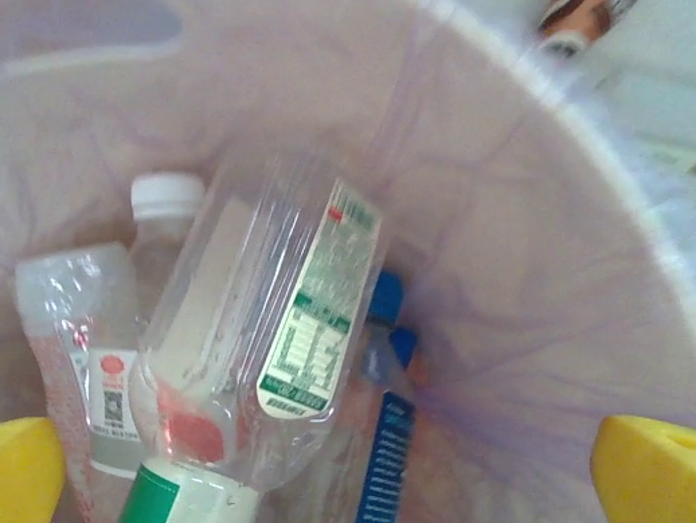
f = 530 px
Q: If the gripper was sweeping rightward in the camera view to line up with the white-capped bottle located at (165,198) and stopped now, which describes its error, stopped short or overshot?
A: Overshot
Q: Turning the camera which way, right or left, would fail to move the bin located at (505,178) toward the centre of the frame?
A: Left
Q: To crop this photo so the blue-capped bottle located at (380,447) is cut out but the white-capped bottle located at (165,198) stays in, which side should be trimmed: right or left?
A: Right
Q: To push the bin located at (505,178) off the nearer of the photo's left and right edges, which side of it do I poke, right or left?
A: Left
